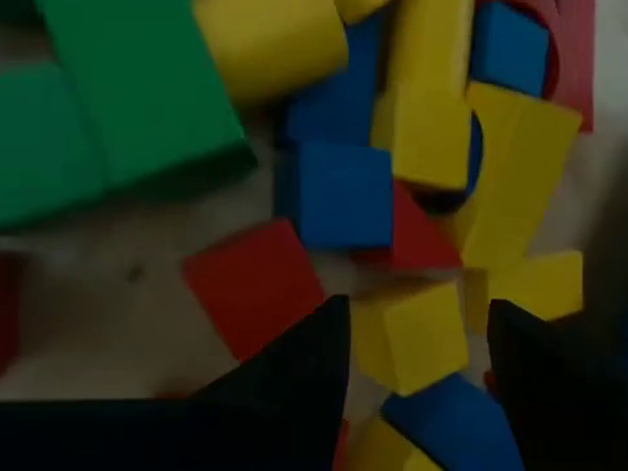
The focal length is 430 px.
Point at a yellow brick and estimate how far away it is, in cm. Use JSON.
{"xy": [530, 128], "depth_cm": 14.3}
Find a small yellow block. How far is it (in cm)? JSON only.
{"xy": [539, 283], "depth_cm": 19.0}
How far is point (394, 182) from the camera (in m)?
0.135
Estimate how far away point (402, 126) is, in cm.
13.6
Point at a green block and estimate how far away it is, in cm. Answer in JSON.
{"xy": [30, 172], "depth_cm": 8.9}
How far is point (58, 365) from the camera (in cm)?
11.6
